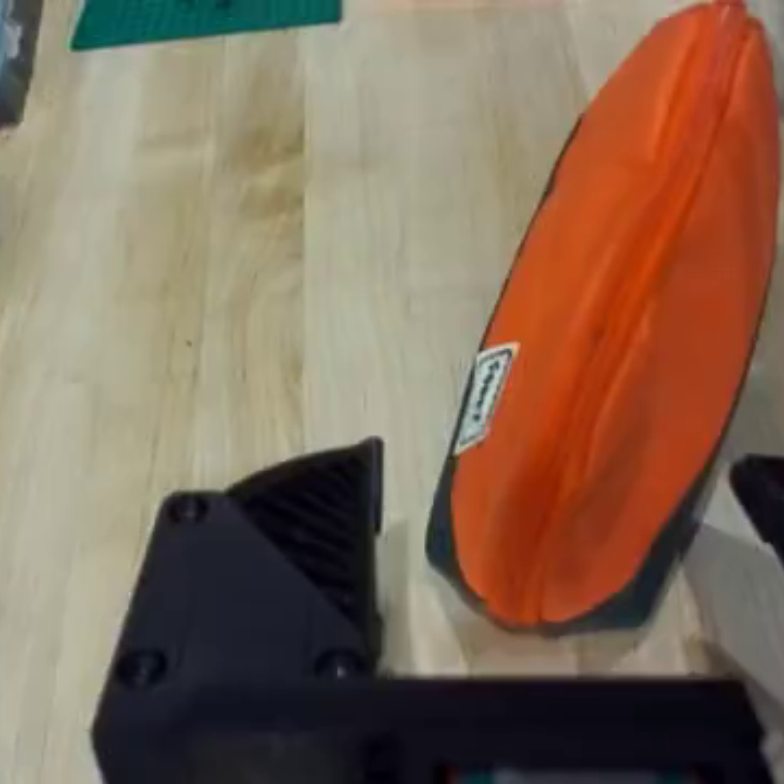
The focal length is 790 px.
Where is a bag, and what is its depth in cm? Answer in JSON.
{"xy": [628, 329], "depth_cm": 20.5}
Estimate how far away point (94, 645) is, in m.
0.290
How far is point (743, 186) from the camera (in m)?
0.238
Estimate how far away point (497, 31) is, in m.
0.407
